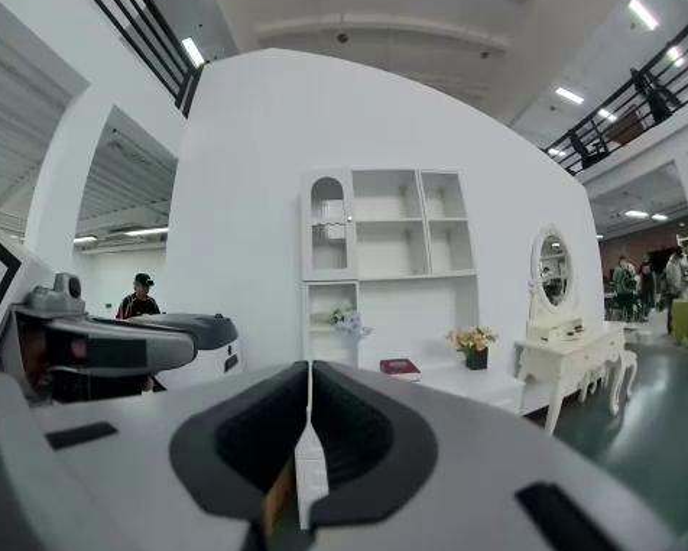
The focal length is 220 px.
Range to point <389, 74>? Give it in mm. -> About 1555 mm from the camera.
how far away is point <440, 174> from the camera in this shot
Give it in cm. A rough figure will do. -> Roughly 125 cm from the viewpoint.
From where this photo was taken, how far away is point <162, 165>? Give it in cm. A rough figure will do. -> Maybe 142 cm.
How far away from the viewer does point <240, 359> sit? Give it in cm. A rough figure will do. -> I'd say 114 cm.
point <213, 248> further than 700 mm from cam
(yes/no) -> yes
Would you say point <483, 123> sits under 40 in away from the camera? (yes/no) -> no
